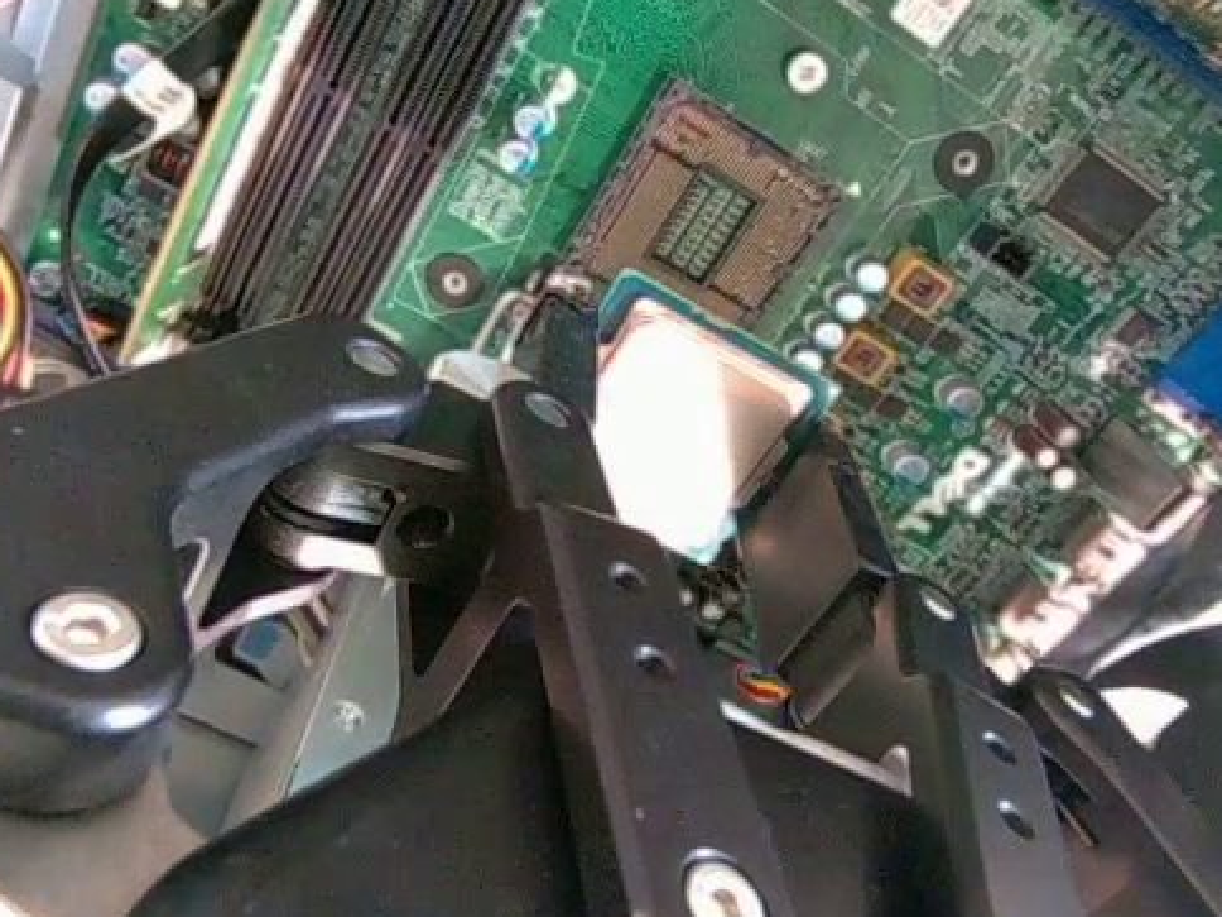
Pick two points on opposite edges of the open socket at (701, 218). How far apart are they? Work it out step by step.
Actual span ≈ 4.1 cm
Edges: (619, 167), (789, 272)
Apparent span = sqrt((789 - 619)^2 + (272 - 167)^2) = 200 px
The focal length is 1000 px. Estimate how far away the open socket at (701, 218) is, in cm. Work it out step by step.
Distance = focal length * actual span / apparent span = 1000 * 4.1 / 200 = 20.5 cm
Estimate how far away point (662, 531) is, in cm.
15.8
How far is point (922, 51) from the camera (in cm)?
18.9
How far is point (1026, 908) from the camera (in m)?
0.08
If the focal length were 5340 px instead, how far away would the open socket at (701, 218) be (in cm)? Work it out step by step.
Distance = focal length * actual span / apparent span = 5340 * 4.1 / 200 = 109.5 cm
